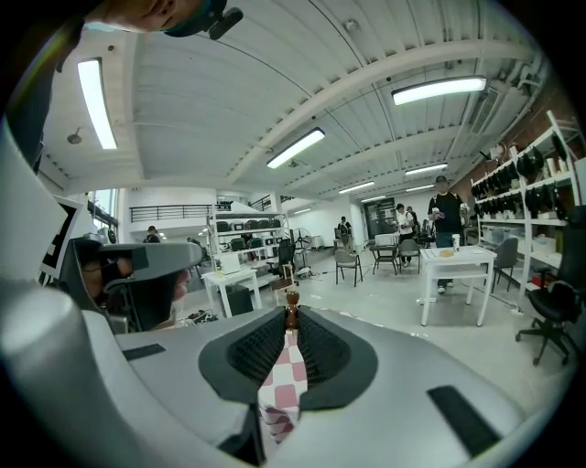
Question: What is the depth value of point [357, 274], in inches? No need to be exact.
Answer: 124

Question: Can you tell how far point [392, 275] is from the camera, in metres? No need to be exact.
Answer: 2.63

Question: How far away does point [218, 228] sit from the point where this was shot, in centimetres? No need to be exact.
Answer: 251

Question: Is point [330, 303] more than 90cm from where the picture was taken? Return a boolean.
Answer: True

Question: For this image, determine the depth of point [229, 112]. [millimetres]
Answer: 1338

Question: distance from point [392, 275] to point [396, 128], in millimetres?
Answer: 3036

